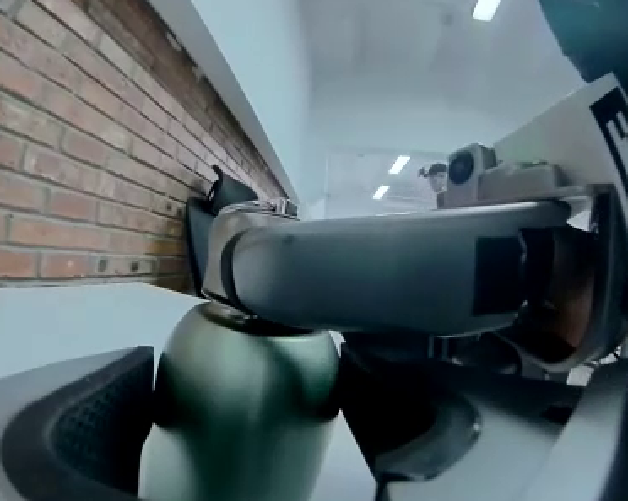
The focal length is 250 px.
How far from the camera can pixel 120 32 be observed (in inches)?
13.55

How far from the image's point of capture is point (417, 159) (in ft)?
9.208

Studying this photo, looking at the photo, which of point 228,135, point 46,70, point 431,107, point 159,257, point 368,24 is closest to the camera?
point 46,70

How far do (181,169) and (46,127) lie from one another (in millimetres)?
453

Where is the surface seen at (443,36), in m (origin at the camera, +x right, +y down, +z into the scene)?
(1.413, -2.049, 2.039)

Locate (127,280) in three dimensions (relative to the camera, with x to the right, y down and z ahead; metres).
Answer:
(-0.460, 0.086, 0.531)

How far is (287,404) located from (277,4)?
1.688 metres

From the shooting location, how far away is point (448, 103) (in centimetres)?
253.3

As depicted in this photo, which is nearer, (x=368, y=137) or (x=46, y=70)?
(x=46, y=70)

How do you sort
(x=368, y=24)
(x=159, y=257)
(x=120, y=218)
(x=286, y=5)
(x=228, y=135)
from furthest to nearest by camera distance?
(x=368, y=24)
(x=286, y=5)
(x=228, y=135)
(x=159, y=257)
(x=120, y=218)

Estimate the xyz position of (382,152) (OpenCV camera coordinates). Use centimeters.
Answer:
(75.9, -102.6, 267.2)

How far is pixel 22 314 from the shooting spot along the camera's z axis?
19.4 cm

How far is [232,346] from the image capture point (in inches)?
3.46

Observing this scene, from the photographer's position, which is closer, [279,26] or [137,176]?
[137,176]

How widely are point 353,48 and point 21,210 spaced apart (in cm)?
303.8

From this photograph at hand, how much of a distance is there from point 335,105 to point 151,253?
2653 millimetres

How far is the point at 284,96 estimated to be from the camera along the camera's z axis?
137.7cm

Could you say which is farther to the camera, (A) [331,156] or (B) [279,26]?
(A) [331,156]

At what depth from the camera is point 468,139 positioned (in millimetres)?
2551

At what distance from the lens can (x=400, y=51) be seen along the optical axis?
2324 millimetres

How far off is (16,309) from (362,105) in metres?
3.066

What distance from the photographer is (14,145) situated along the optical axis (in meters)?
0.204

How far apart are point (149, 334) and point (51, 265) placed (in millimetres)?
266
